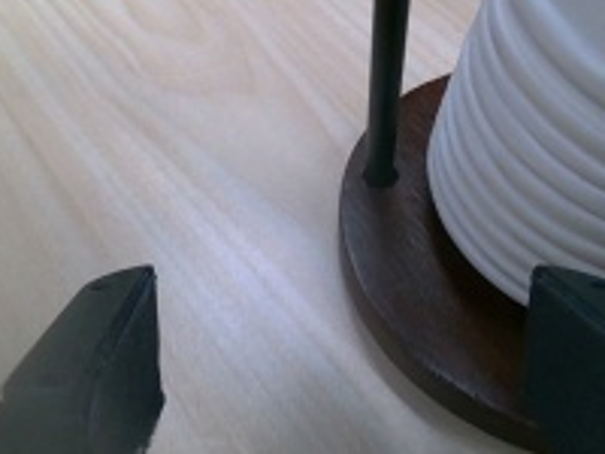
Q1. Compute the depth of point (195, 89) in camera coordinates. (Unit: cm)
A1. Roughly 20 centimeters.

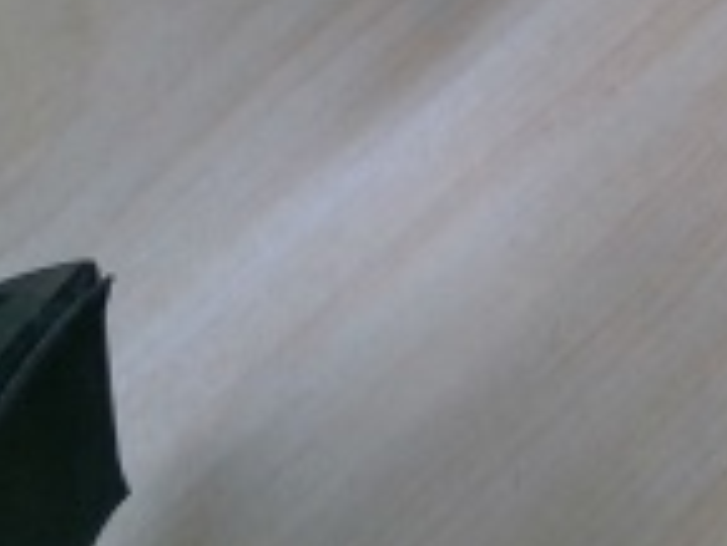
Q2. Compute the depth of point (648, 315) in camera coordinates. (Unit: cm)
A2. Roughly 14 centimeters.

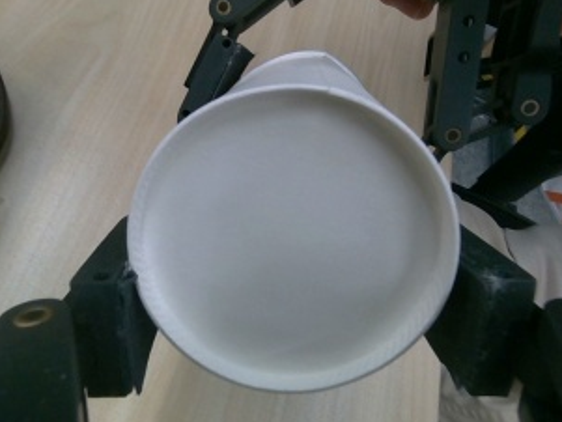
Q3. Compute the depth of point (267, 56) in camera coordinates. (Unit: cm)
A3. Roughly 26 centimeters.

